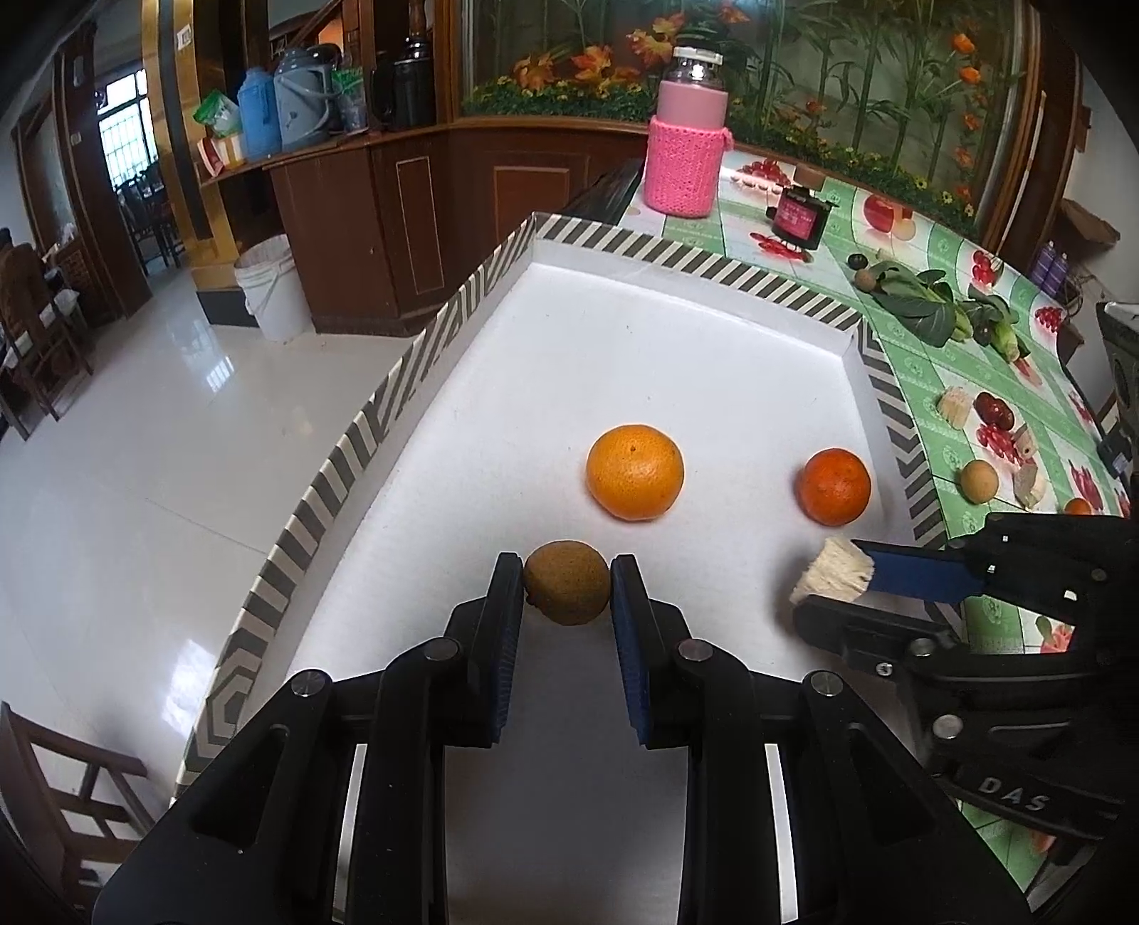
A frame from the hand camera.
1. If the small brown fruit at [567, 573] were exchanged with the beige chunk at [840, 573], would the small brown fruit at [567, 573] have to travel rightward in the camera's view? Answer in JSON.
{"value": "yes"}
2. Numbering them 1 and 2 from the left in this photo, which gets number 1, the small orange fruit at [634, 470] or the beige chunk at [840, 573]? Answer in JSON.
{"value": "the small orange fruit"}
